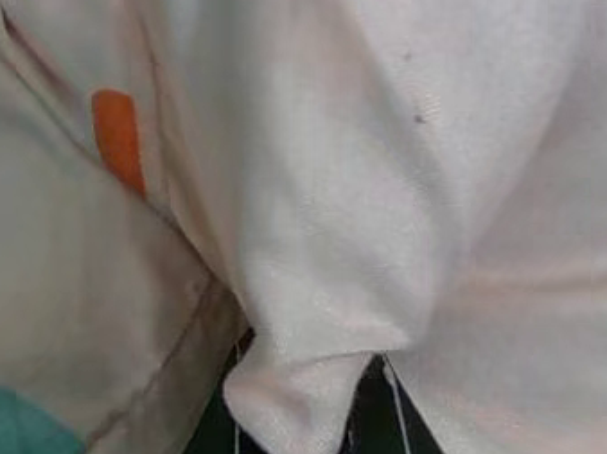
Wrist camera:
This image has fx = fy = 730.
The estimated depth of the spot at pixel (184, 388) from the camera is 100 mm.
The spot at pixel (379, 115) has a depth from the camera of 72 mm.
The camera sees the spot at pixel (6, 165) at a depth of 118 mm.
